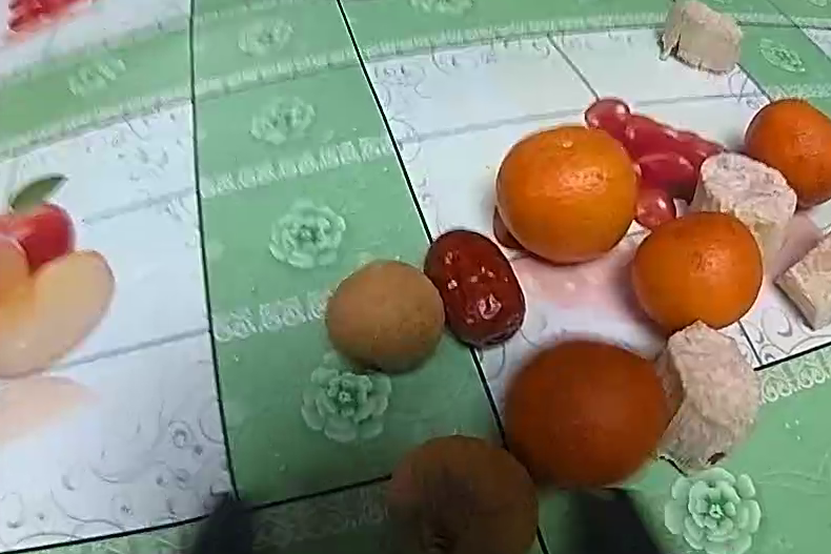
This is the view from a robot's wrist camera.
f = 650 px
length estimate for the red date at (481,290) (metres): 0.03
less depth (the rough brown fruit at (463,504) vs the red date at (481,290)): rough brown fruit
estimated depth of the beige round chunk at (714,394) (metres): 0.12
